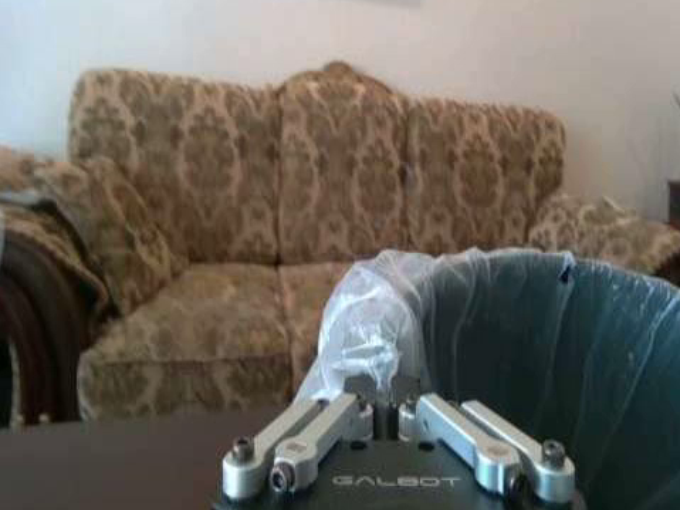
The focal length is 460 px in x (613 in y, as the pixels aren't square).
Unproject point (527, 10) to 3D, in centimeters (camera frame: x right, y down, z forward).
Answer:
(93.7, -91.5, 222.3)

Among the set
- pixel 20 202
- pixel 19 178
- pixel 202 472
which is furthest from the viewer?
pixel 19 178

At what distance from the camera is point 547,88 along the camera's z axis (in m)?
2.321

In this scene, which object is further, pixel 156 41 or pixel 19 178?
pixel 156 41

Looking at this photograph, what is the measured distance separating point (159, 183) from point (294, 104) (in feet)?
1.830

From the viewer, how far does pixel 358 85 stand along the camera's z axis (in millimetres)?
1904

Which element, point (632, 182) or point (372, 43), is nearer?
point (372, 43)

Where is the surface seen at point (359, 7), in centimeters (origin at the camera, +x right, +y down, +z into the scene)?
(9.3, -84.6, 206.6)

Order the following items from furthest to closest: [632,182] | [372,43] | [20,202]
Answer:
[632,182], [372,43], [20,202]

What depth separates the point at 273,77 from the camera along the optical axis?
80.41 inches

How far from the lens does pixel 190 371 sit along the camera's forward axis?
1195 millimetres

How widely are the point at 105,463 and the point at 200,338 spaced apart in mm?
491

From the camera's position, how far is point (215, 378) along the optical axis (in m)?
1.209

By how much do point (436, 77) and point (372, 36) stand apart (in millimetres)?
350

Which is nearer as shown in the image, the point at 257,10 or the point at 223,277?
the point at 223,277

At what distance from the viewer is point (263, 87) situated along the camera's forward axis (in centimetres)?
183.9

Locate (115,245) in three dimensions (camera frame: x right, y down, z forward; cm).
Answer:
(-62.6, -2.2, 131.0)

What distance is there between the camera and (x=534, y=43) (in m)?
2.262

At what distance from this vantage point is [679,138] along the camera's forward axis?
2550 millimetres

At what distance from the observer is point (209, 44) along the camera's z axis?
196.5 centimetres

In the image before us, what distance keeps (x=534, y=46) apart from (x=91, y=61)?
2.044m

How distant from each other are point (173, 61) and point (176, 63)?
0.012 meters

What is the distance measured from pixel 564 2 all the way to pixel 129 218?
7.067 ft
